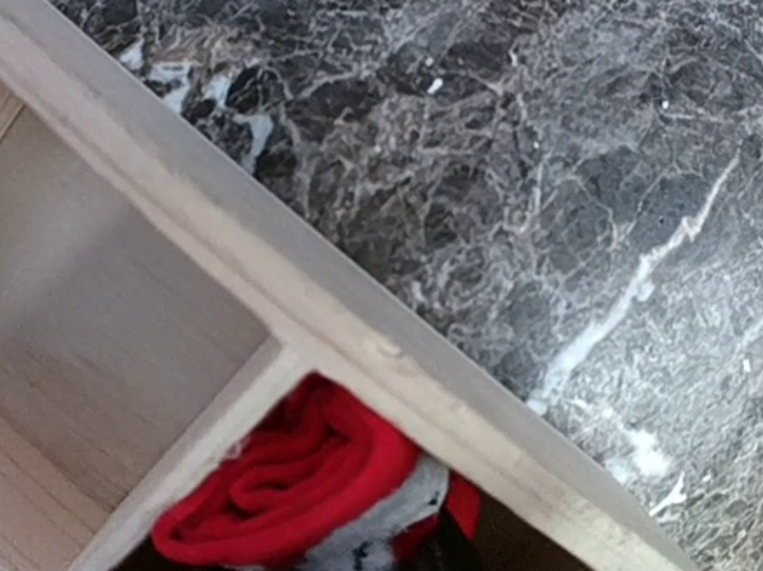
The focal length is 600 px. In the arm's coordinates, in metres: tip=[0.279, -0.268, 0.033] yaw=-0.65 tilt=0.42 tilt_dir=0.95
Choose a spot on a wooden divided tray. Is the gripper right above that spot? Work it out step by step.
Wooden divided tray: pixel (51, 303)
Going straight down, the gripper lands at: (341, 517)
Error right in the picture ≈ -0.060 m
Error up in the picture ≈ 0.032 m
Picture right, in the arm's axes = (cos(yaw), sin(yaw)) = (cos(-0.65), sin(-0.65)) = (0.796, -0.605)
Picture up, in the arm's axes = (-sin(yaw), cos(yaw)) = (0.605, 0.796)
Move = error right · picture right + error up · picture up = -0.060 · (0.796, -0.605) + 0.032 · (0.605, 0.796) = (-0.028, 0.062) m
Goal = tip + move = (0.279, -0.268) + (-0.028, 0.062) = (0.251, -0.206) m
Distance to move = √((-0.028)² + 0.062²) = 0.068 m
Lined up (within 0.02 m)? 0.068 ≥ 0.02, so no
